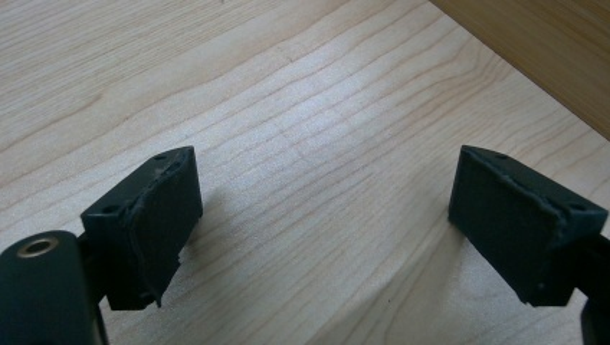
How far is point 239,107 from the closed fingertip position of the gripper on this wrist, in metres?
0.036

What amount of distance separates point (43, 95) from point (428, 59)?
0.150m

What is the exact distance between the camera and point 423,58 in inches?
4.97

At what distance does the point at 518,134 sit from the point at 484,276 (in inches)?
2.15

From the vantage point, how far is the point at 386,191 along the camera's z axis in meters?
0.103

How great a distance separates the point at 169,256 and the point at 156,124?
5.8 centimetres

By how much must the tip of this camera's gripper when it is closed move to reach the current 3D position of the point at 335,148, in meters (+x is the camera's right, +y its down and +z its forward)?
(0.006, -0.004, 0.002)

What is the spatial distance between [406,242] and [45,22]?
170 mm

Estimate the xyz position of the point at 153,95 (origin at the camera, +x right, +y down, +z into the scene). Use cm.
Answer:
(-5.7, -2.9, 11.8)

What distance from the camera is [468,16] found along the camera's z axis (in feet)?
0.422

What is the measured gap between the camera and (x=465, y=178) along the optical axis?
0.084 metres

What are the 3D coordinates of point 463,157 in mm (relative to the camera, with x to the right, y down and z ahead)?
(42, -4, 83)

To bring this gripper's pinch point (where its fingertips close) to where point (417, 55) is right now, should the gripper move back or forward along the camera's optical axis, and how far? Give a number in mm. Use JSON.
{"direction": "forward", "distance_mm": 19}

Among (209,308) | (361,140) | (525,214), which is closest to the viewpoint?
(525,214)

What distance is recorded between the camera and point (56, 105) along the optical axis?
115 millimetres

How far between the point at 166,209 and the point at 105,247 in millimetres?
15

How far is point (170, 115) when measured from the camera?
0.114m

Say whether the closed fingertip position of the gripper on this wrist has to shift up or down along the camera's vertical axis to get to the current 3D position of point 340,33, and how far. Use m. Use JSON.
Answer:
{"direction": "up", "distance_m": 0.054}

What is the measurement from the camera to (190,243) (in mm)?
96

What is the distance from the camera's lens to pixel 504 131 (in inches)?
4.44

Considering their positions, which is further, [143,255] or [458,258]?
[458,258]

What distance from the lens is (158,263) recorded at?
6.9 cm

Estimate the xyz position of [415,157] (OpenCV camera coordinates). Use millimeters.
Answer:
(38, -5, 108)

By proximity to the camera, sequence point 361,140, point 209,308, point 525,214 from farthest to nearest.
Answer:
point 361,140 > point 209,308 > point 525,214

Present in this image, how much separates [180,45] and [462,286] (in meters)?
0.135

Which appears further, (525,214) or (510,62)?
(510,62)
